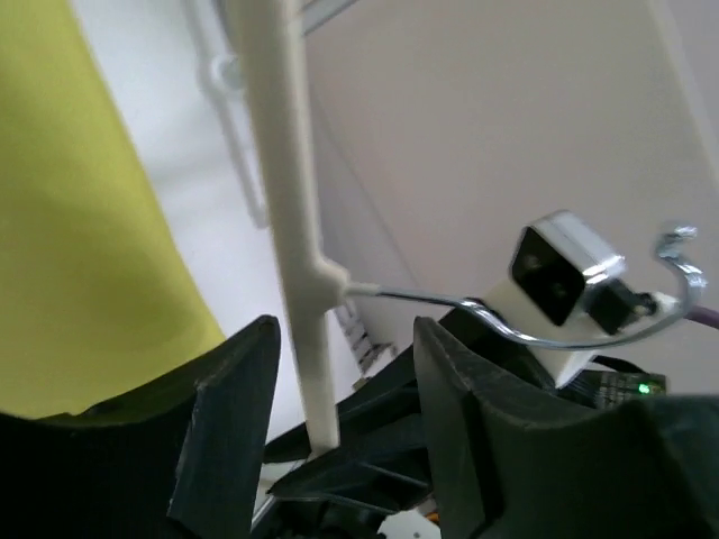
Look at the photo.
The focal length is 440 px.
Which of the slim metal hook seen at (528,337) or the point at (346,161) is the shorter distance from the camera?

the slim metal hook seen at (528,337)

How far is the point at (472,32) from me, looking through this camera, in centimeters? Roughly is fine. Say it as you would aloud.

forty-nine centimetres

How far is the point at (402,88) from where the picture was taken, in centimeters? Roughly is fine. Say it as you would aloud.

fifty-six centimetres

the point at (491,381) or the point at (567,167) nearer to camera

the point at (491,381)

